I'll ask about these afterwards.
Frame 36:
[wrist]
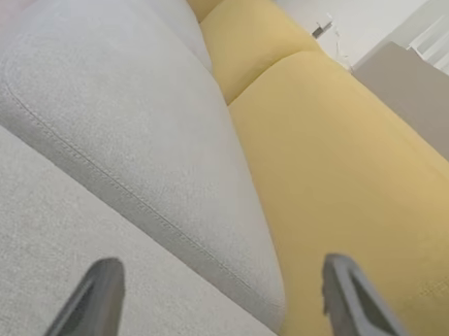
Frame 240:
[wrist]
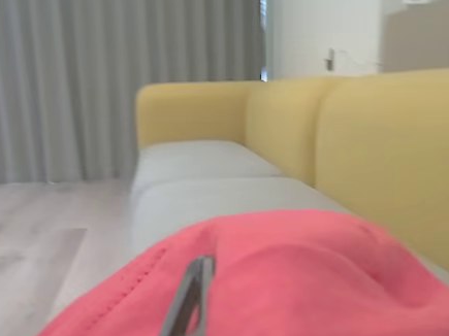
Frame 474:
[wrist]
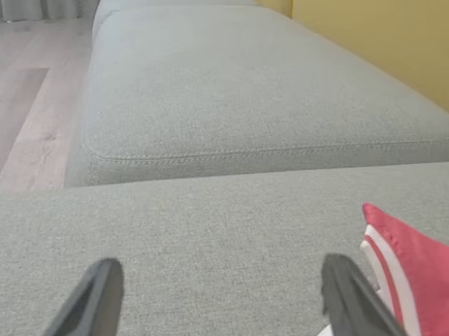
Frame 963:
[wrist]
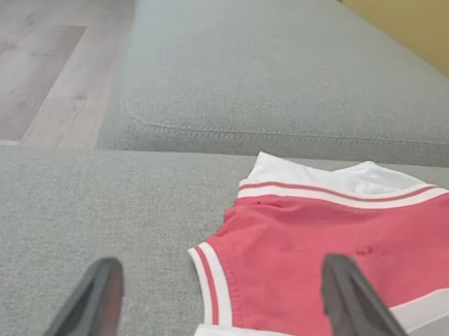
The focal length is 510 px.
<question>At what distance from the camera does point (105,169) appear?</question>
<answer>The distance between the camera and point (105,169) comes out to 0.415 m.</answer>
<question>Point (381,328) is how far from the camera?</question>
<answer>The range from the camera to point (381,328) is 0.083 m.</answer>
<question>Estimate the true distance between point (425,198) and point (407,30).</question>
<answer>distance from point (425,198) to point (407,30) is roughly 0.895 m</answer>
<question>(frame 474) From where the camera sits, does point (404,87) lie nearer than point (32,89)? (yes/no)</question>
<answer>Yes</answer>
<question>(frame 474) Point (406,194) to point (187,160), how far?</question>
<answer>The straight-line distance between point (406,194) and point (187,160) is 0.282 m.</answer>
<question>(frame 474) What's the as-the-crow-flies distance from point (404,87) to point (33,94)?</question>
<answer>The straight-line distance between point (404,87) and point (33,94) is 1.586 m.</answer>
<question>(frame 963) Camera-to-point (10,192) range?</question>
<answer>The depth of point (10,192) is 0.362 m.</answer>
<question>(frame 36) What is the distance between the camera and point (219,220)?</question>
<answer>Point (219,220) is at a depth of 0.740 m.</answer>
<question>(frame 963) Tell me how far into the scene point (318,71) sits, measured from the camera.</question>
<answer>Point (318,71) appears at a camera distance of 0.740 m.</answer>
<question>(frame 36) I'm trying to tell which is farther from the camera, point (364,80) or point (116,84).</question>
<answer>Between point (364,80) and point (116,84), the more distant from the lens is point (364,80).</answer>
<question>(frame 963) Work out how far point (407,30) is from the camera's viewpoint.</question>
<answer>In camera coordinates, point (407,30) has a depth of 1.153 m.</answer>
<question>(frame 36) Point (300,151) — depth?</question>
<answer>The estimated depth of point (300,151) from the camera is 1.197 m.</answer>
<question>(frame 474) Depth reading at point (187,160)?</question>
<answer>From the lens, point (187,160) is about 0.625 m away.</answer>
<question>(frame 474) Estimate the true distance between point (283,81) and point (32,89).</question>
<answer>Taking depth into account, point (283,81) and point (32,89) are 1.584 m apart.</answer>
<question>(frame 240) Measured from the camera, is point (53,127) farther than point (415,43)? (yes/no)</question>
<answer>Yes</answer>
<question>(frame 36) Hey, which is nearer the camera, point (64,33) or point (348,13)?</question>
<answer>The nearer to the camera, of point (64,33) and point (348,13), is point (64,33).</answer>
